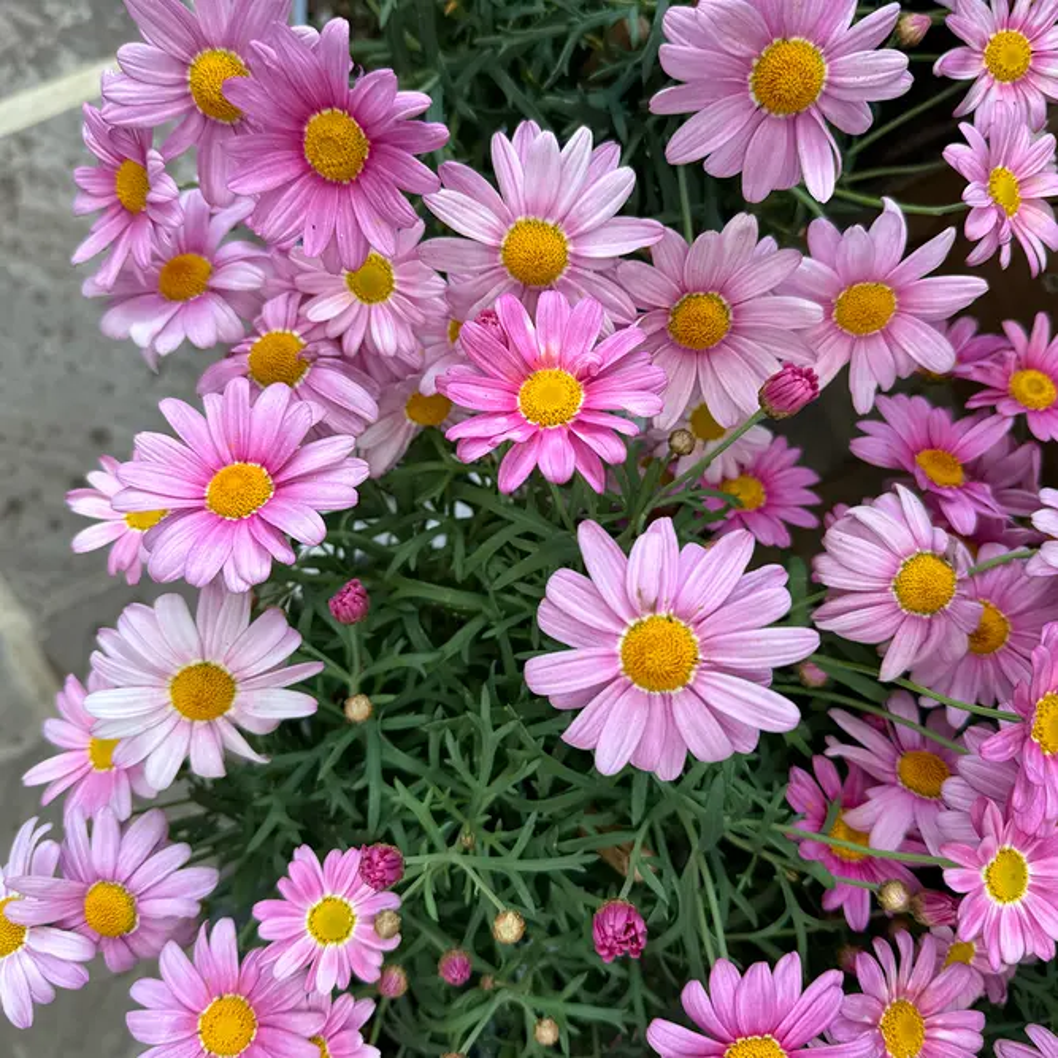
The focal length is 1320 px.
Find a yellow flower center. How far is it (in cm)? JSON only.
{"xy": [789, 76], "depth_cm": 26.3}
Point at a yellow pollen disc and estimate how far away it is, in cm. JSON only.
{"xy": [659, 654], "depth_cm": 24.3}
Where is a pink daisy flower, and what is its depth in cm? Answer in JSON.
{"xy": [668, 649], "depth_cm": 24.3}
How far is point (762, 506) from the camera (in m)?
0.35
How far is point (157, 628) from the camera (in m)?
0.28
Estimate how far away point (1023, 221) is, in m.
0.30
